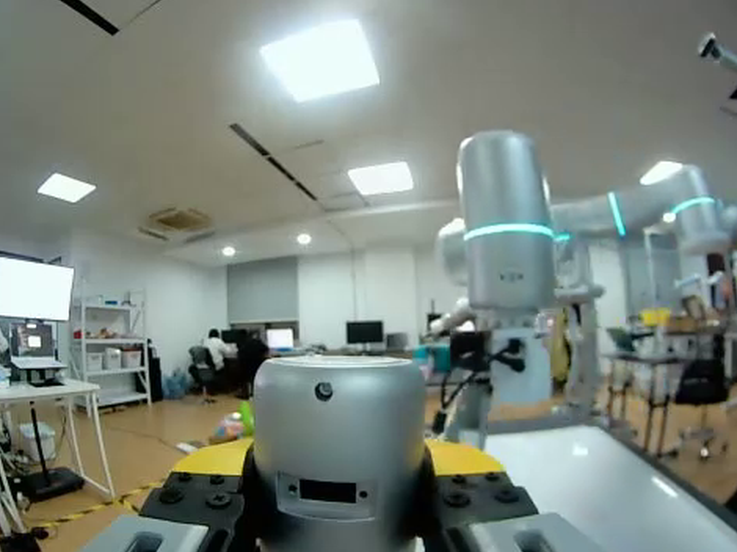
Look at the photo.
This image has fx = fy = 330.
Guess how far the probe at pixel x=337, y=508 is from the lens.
67 mm

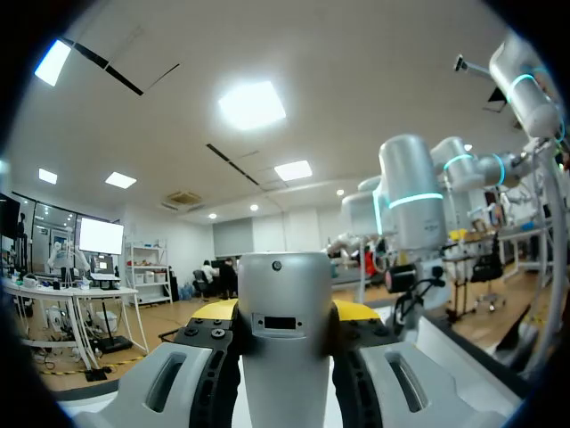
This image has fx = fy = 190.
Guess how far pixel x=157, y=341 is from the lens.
1592 mm

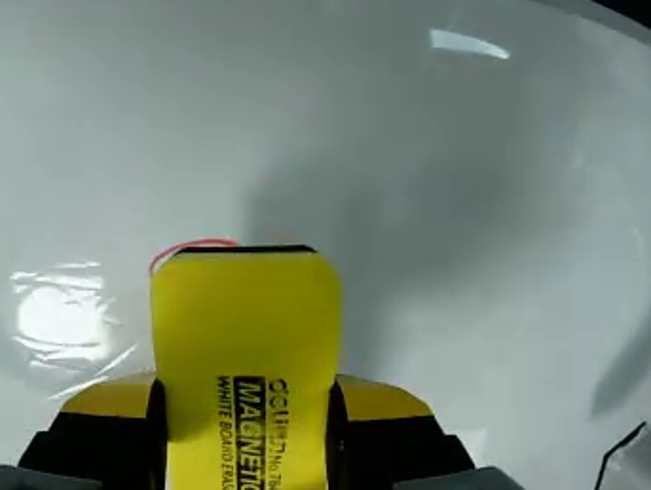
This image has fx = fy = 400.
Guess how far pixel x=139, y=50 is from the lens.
145 mm

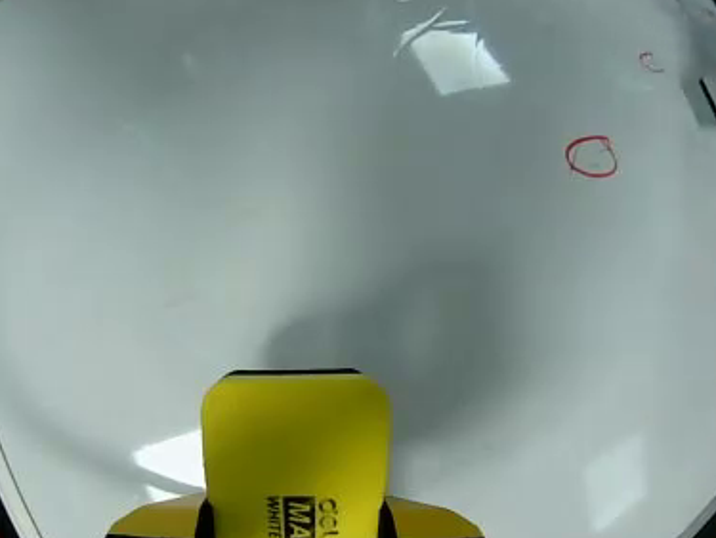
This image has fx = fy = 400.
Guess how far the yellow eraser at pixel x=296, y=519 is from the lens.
82 mm

